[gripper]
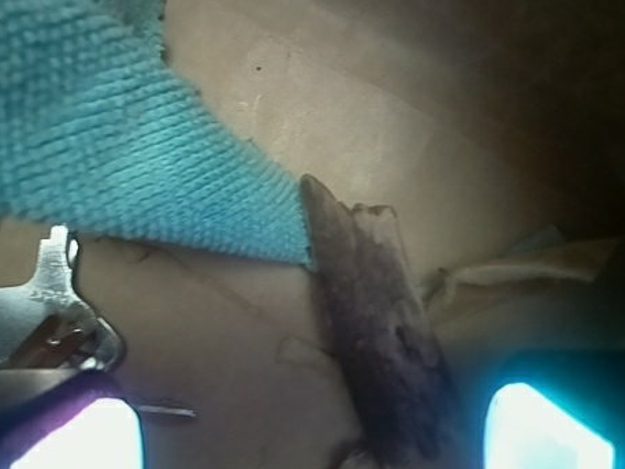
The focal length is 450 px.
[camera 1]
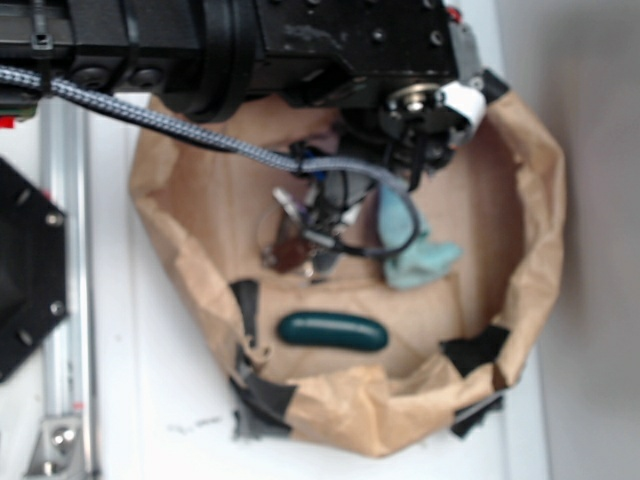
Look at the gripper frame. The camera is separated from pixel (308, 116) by 0.104 meters.
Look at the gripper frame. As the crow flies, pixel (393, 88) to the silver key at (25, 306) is 0.100 meters.
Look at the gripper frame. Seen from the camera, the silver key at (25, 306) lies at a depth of 0.100 meters.
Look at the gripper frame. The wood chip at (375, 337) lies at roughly 0.095 meters from the camera.
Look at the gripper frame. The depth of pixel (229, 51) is 0.102 meters.
